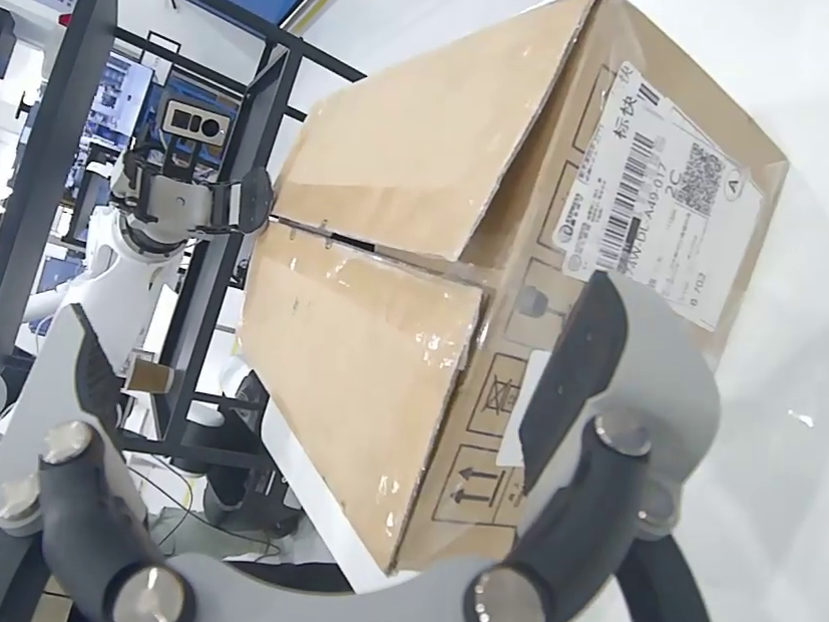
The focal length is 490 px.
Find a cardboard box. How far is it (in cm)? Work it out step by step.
Position in the image: (395, 358)
Edge pixels: (296, 436), (696, 65)
Size in the image = sqrt((696 - 296)^2 + (436 - 65)^2) = 546 px
True size: about 27.3 cm
Distance = focal length * true size / size in the image = 490 * 27.3 / 546 = 24.5 cm
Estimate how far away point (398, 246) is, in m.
0.237
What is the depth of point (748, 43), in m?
0.274
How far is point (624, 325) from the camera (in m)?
0.082
